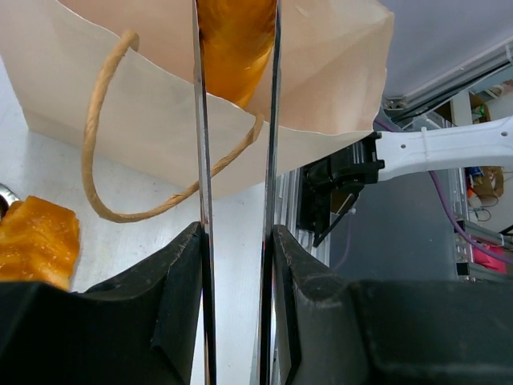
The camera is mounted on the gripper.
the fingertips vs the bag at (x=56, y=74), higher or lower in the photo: lower
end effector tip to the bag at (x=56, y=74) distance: 8 inches
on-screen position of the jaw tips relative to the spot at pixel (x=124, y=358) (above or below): above
